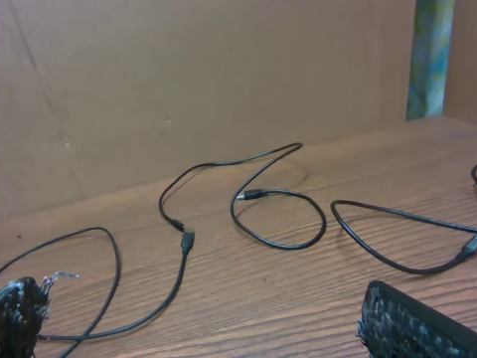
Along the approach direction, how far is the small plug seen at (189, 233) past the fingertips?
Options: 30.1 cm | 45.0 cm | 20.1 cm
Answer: 30.1 cm
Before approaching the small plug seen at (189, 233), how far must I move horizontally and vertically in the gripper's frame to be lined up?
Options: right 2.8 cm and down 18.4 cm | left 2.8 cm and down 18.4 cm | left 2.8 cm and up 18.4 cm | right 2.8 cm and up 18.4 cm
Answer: left 2.8 cm and down 18.4 cm
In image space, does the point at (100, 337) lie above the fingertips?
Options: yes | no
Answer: no
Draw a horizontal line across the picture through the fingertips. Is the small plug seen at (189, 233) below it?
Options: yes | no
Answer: no
